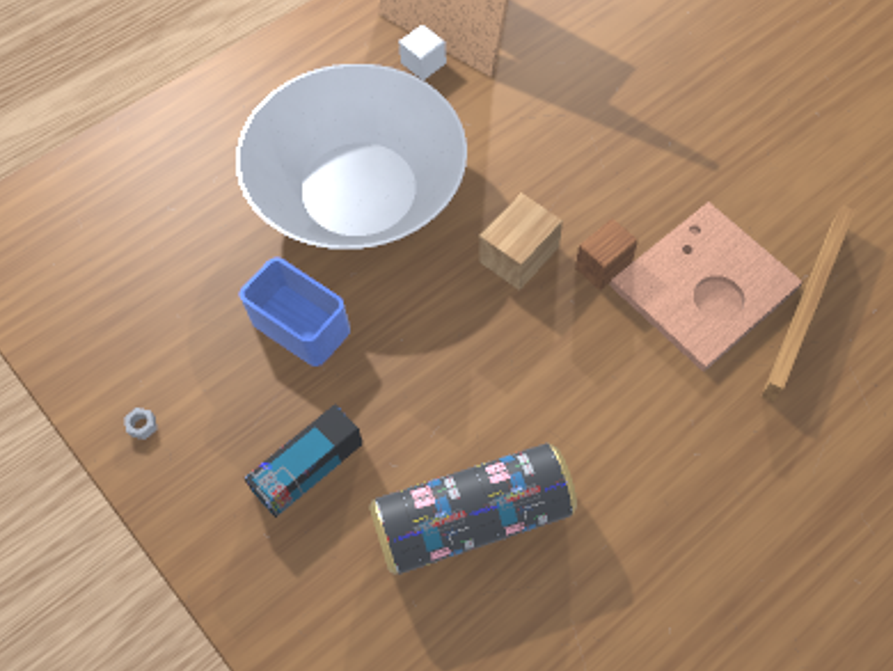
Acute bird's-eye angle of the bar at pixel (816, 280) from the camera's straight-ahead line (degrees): 31
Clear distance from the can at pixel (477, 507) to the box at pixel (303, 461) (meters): 0.047
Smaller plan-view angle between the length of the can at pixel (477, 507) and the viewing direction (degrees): 76
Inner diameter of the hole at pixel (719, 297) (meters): 0.040
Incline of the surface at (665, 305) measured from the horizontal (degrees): 1
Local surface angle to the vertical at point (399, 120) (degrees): 42
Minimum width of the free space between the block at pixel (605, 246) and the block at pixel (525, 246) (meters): 0.022
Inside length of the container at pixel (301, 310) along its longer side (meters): 0.065
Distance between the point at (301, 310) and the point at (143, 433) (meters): 0.148
